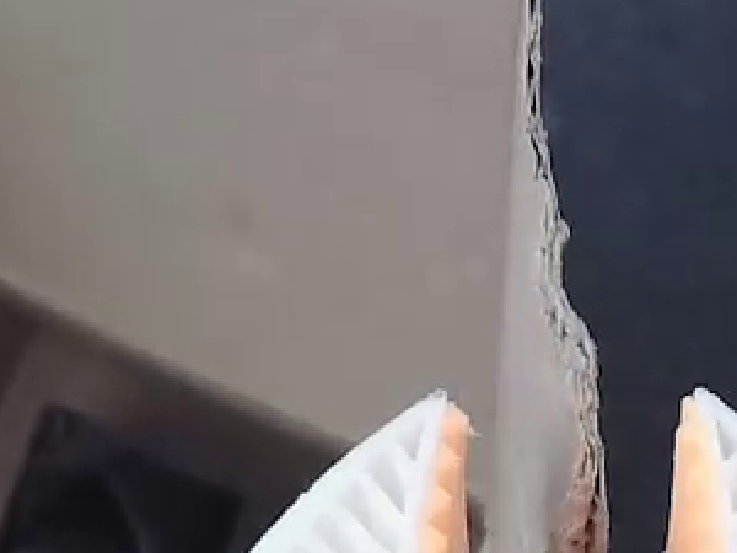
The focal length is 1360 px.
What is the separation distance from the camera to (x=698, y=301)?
0.316m

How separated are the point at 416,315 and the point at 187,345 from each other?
5.3 centimetres

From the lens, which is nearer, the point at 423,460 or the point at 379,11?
the point at 423,460

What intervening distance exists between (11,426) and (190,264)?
0.148m

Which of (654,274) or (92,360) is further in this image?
(92,360)

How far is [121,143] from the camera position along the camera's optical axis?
0.227 m

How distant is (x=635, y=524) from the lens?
0.303m

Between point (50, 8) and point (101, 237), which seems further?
point (101, 237)

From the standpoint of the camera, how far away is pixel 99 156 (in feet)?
0.761

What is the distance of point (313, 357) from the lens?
230 millimetres

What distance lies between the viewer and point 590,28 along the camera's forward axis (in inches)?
13.75

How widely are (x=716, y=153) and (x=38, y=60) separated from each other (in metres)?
0.176

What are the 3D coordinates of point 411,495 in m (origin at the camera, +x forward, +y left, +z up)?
(0.134, -0.004, -0.022)

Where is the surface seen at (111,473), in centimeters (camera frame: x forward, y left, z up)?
(31.2, 6.2, -4.7)

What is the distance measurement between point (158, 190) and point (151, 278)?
2.0 centimetres

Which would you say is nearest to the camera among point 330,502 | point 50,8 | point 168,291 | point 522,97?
point 330,502

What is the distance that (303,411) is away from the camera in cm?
23.9

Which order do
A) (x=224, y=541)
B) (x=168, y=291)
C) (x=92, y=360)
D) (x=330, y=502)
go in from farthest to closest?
(x=92, y=360), (x=224, y=541), (x=168, y=291), (x=330, y=502)

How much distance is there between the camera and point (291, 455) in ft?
1.080

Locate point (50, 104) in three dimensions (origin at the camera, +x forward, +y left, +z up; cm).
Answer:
(23.2, 5.7, 3.0)

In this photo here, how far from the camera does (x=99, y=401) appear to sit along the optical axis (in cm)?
35.1

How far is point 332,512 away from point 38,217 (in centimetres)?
13.7

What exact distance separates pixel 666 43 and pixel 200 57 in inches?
6.73
